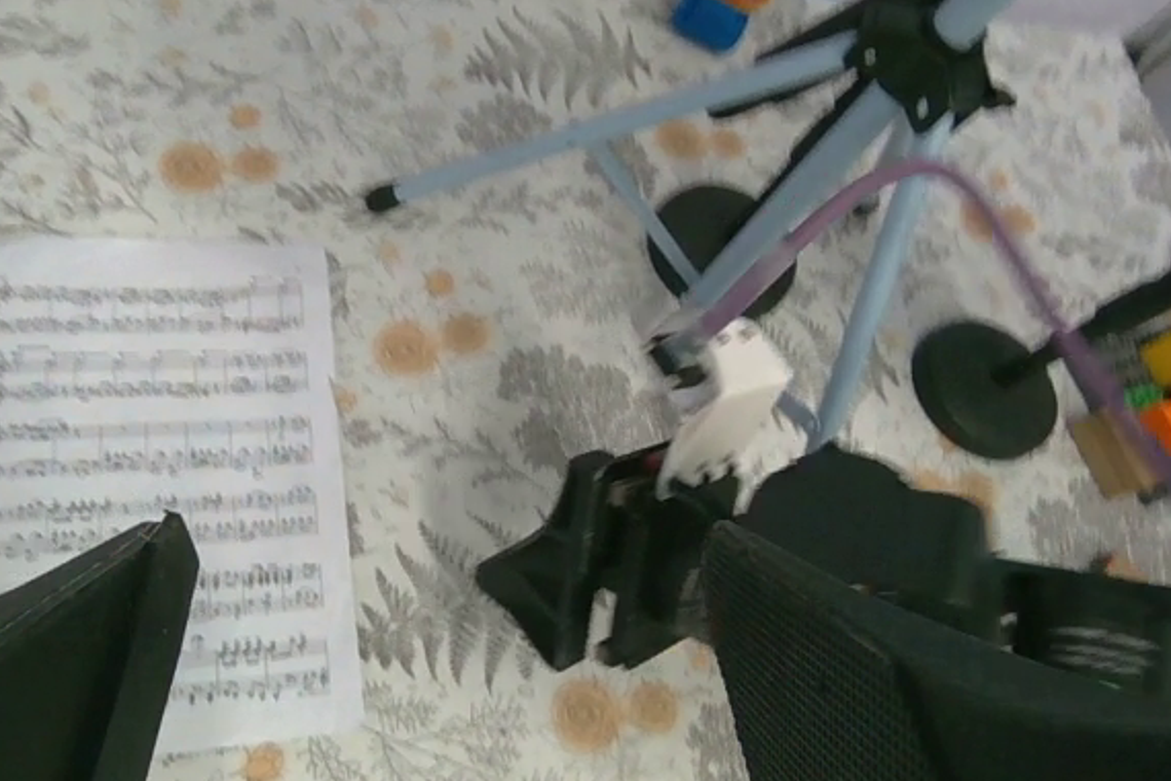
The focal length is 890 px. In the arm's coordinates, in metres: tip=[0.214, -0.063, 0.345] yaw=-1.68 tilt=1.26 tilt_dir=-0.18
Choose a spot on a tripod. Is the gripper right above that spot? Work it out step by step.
Tripod: pixel (900, 38)
Spot straight below the gripper: (302, 691)
Offset right in the image: about 0.211 m
Offset up in the image: about 0.242 m
Image right, in the arm's axes = (cos(yaw), sin(yaw)) = (cos(-1.68), sin(-1.68)) = (-0.109, -0.994)
Image up, in the arm's axes = (-sin(yaw), cos(yaw)) = (0.994, -0.109)
Move = offset right * image right + offset up * image up = 0.211 * (-0.109, -0.994) + 0.242 * (0.994, -0.109) = (0.218, -0.236) m
Goal = tip + move = (0.214, -0.063) + (0.218, -0.236) = (0.432, -0.299) m
Length of the move = sqrt(0.218^2 + (-0.236)^2) = 0.321 m
Lined up (within 0.02 m)? 0.321 >= 0.02, so no
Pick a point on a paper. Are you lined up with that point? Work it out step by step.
Paper: pixel (144, 350)
Spot straight below the gripper: (302, 691)
Offset right in the image: about -0.103 m
Offset up in the image: about 0.187 m
Image right, in the arm's axes = (cos(yaw), sin(yaw)) = (cos(-1.68), sin(-1.68)) = (-0.109, -0.994)
Image up, in the arm's axes = (-sin(yaw), cos(yaw)) = (0.994, -0.109)
Move = offset right * image right + offset up * image up = -0.103 * (-0.109, -0.994) + 0.187 * (0.994, -0.109) = (0.197, 0.082) m
Goal = tip + move = (0.214, -0.063) + (0.197, 0.082) = (0.411, 0.019) m
Length of the move = sqrt(0.197^2 + 0.082^2) = 0.213 m
Lined up (within 0.02 m)? 0.213 >= 0.02, so no
